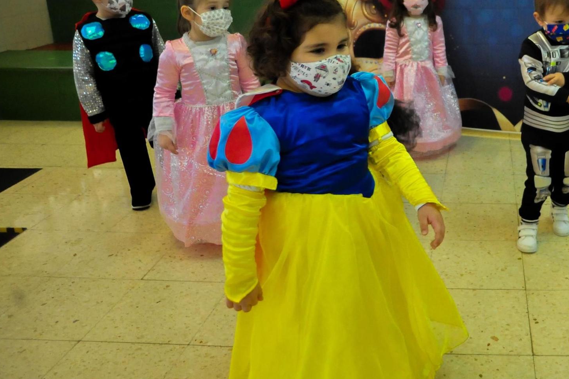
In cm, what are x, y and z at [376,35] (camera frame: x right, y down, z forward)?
(57, -95, 412)

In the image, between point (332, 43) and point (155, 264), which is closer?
point (332, 43)

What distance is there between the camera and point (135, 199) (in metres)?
3.30

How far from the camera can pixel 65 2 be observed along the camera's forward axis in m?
6.17

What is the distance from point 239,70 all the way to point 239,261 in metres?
1.40

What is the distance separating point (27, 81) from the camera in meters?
5.08

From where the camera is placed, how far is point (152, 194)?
350cm

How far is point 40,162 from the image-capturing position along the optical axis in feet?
13.5

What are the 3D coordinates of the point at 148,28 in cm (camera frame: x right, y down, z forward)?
(-62, -73, 310)

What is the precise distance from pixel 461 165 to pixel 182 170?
1.59 meters

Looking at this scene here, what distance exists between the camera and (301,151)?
4.64 ft

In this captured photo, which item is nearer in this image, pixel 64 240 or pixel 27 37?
pixel 64 240

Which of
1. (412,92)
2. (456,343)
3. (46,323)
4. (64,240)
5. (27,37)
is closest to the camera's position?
(456,343)

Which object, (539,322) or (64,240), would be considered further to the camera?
(64,240)

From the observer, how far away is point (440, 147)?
3.73m

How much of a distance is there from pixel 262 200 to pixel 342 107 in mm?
266

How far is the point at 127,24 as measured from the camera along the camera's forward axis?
3.05 metres

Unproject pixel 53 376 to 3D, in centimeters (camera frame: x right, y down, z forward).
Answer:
(-68, 55, 203)

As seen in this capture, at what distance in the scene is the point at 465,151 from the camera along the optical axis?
150 inches

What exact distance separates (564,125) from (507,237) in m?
0.54

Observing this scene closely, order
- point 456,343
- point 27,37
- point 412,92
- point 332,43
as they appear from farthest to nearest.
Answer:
1. point 27,37
2. point 412,92
3. point 456,343
4. point 332,43

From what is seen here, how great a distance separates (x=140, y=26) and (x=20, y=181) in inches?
50.3

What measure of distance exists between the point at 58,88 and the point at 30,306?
291 centimetres
